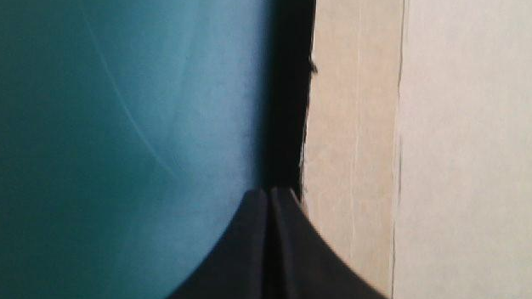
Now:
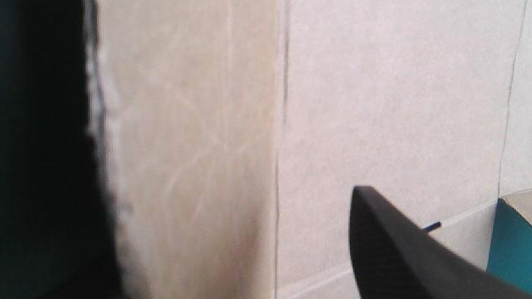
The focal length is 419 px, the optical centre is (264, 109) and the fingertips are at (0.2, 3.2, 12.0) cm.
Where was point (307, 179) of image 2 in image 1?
[413, 244]
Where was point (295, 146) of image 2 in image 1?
[405, 220]
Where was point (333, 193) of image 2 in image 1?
[431, 258]
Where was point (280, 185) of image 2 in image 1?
[396, 242]
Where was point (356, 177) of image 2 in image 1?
[448, 251]
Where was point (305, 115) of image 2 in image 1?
[411, 203]
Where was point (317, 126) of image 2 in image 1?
[419, 211]
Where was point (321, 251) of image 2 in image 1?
[424, 295]
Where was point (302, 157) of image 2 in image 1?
[410, 228]
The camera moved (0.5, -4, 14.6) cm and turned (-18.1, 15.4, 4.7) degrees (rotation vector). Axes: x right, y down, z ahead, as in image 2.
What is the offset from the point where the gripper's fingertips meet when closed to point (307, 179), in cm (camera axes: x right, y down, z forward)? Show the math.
Same point in image 1: (413, 244)
Lens distortion: small
Without the rotation = (413, 244) rotated by (18.1, -15.4, -4.7) degrees = (294, 96)
Disparity in y = 96 − 179 = -83 px
Pixels from centre = 96 − 109 = -13 px
Depth = (focal length × move down − pixels from centre × move ahead) ÷ disparity = (419 × (-4) − (-13) × 14.6) ÷ (-83) = (-1676 − (-189.8)) ÷ (-83) = -1486.2 ÷ (-83) = 17.9 cm
Right of the camera = (x − centre x) × depth ÷ focal length = (307 − 264) × 17.9 ÷ 419 = 1.8 cm
Down from the camera = (y − centre y) × depth ÷ focal length = (179 − 109) × 17.9 ÷ 419 = 3.0 cm
Offset = (right, down, depth) − fingertips = (1.8, 3.0, 17.9) − (0.2, 3.2, 12.0) = (1.6, -0.2, 5.9) cm
Is that point where the fingertips would close? no
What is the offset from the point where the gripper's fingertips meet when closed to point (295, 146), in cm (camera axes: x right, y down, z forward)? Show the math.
Same point in image 1: (405, 220)
Lens distortion: small
Without the rotation = (405, 220) rotated by (18.1, -15.4, -4.7) degrees = (287, 76)
Disparity in y = 76 − 146 = -70 px
Pixels from centre = 76 − 109 = -33 px
Depth = (focal length × move down − pixels from centre × move ahead) ÷ disparity = (419 × (-4) − (-33) × 14.6) ÷ (-70) = (-1676 − (-481.8)) ÷ (-70) = -1194.2 ÷ (-70) = 17.1 cm
Right of the camera = (x − centre x) × depth ÷ focal length = (295 − 264) × 17.1 ÷ 419 = 1.3 cm
Down from the camera = (y − centre y) × depth ÷ focal length = (146 − 109) × 17.1 ÷ 419 = 1.5 cm
Offset = (right, down, depth) − fingertips = (1.3, 1.5, 17.1) − (0.2, 3.2, 12.0) = (1.1, -1.7, 5.1) cm
Is that point where the fingertips would close? no
